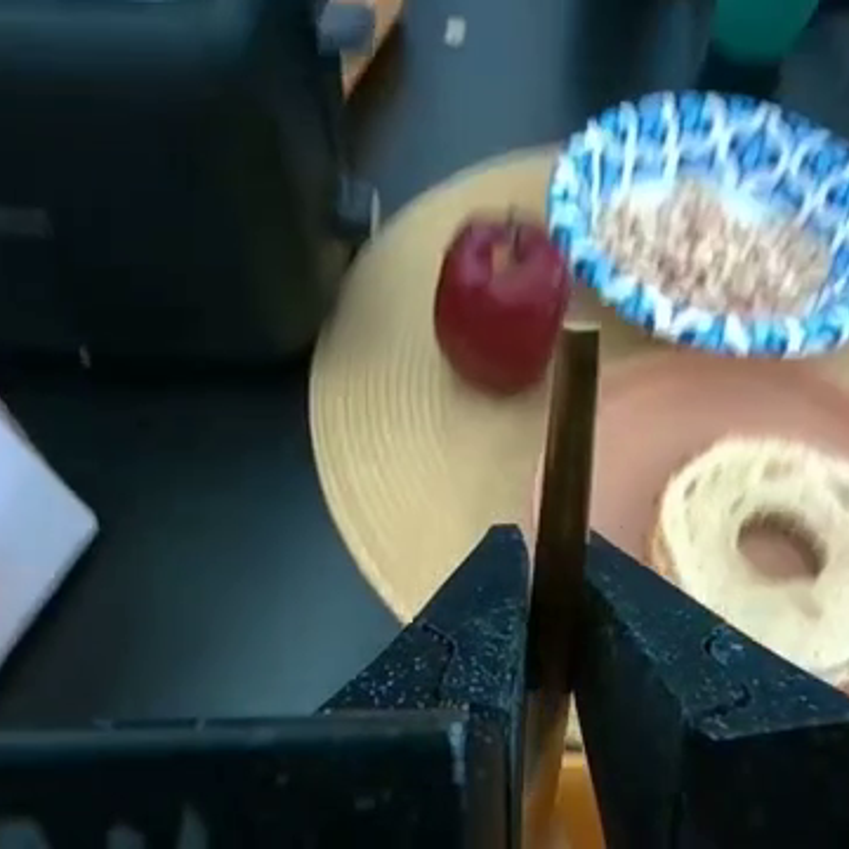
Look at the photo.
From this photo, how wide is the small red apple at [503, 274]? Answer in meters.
Approximately 0.053 meters.
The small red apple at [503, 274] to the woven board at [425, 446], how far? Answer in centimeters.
9.1 centimeters
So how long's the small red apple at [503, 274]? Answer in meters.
Maybe 0.076 meters.
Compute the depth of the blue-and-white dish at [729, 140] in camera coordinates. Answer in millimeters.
Depth: 446 millimeters.
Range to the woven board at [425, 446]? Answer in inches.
14.2 inches.
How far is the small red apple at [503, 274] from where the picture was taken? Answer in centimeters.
Estimated at 31.7 centimeters.
